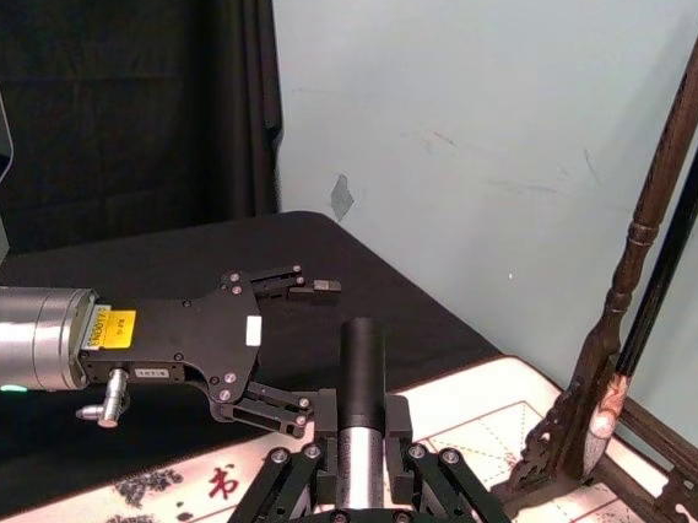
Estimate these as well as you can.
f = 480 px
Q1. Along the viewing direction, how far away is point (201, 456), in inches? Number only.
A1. 13.8

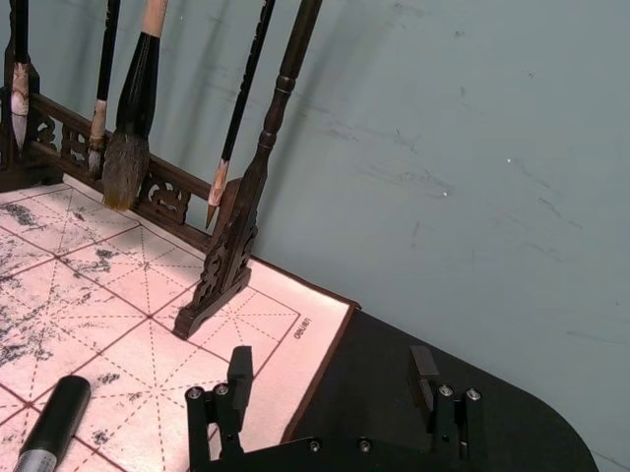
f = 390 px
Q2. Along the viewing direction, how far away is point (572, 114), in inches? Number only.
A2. 12.6

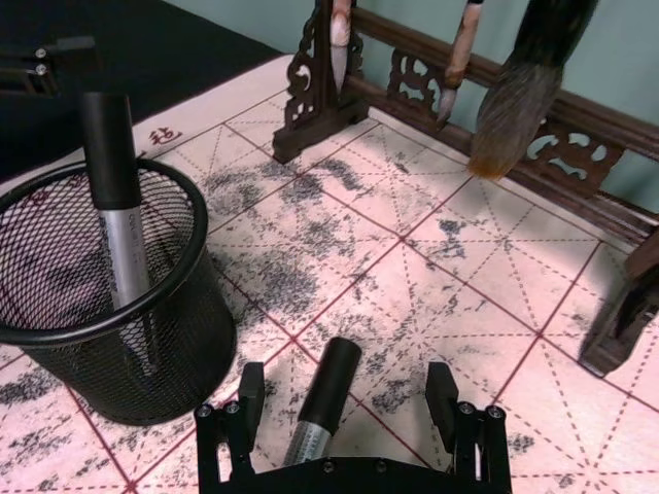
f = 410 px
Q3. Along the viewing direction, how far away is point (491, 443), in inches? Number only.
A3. 4.8

